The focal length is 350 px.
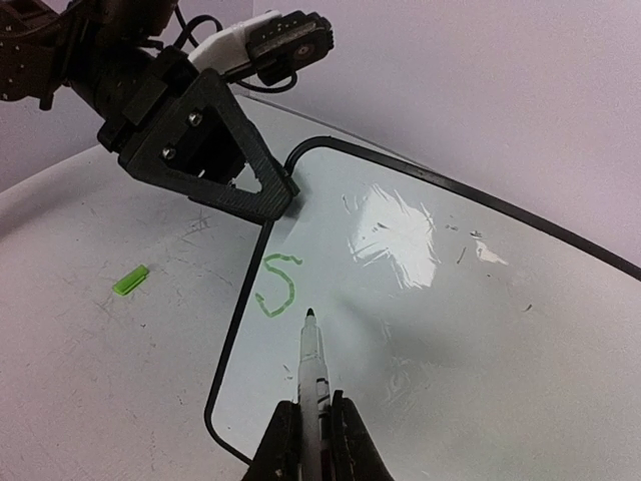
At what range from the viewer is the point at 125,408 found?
229 millimetres

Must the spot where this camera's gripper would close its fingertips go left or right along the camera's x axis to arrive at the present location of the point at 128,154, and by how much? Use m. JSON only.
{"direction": "left", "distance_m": 0.094}

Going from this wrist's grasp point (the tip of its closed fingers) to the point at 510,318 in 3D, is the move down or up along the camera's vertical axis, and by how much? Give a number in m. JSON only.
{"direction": "up", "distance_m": 0.019}

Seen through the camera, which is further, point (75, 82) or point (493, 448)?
point (75, 82)

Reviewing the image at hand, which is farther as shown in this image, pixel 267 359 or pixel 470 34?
pixel 470 34

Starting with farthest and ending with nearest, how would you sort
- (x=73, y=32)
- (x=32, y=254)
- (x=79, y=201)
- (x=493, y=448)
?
(x=79, y=201)
(x=32, y=254)
(x=73, y=32)
(x=493, y=448)

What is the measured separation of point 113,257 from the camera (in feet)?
1.157

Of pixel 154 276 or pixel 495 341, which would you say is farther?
pixel 154 276

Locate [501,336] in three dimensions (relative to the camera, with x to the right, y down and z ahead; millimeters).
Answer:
(80, 40, 129)

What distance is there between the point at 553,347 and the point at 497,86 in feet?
1.589

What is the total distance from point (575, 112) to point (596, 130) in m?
0.044

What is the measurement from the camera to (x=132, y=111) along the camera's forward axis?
15.0 centimetres

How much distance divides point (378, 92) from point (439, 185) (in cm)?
52.6

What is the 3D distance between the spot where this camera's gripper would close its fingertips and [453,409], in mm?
74

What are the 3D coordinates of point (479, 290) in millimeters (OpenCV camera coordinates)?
(70, 20, 134)

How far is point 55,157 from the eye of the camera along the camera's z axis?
0.506 meters

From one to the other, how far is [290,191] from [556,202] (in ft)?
1.735

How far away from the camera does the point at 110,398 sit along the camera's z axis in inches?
9.14

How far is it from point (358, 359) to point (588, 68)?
0.527 metres

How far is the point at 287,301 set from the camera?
0.176 m

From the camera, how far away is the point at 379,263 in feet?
0.511

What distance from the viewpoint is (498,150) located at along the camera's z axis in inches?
20.05

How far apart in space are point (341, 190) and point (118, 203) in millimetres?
384

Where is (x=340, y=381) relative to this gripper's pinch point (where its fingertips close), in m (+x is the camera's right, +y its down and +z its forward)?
(0.010, 0.012, 0.056)

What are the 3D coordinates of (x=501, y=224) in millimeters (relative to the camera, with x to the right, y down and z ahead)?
(80, -8, 131)

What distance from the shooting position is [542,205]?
0.500 m

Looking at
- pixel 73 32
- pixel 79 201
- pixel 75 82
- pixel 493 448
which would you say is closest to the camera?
pixel 493 448
